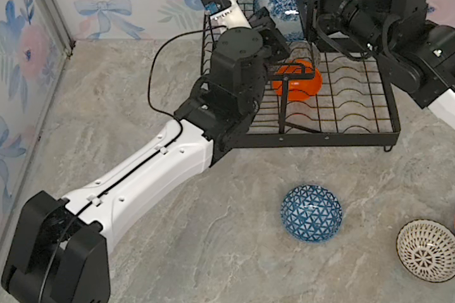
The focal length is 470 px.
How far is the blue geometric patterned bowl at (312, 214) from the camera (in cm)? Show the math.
Edges: (312, 185), (312, 243)
True size ≈ 10.9 cm
Apparent size = 243 - 185 = 58 px
Depth = focal length × true size / apparent size = 470 × 10.9 / 58 = 88.3 cm
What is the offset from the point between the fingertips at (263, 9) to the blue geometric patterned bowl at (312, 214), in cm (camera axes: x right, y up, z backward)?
9.6, -37.4, -14.2
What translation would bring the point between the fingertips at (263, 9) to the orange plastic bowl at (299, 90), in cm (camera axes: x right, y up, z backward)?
8.1, -13.1, -30.4
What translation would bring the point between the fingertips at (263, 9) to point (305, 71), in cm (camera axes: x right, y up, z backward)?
7.3, -10.0, -5.2
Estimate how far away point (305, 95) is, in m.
1.091
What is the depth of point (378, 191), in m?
0.967
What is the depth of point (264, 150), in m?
1.022
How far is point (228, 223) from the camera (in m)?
0.925
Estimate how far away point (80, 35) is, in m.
1.254
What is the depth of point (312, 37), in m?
0.666
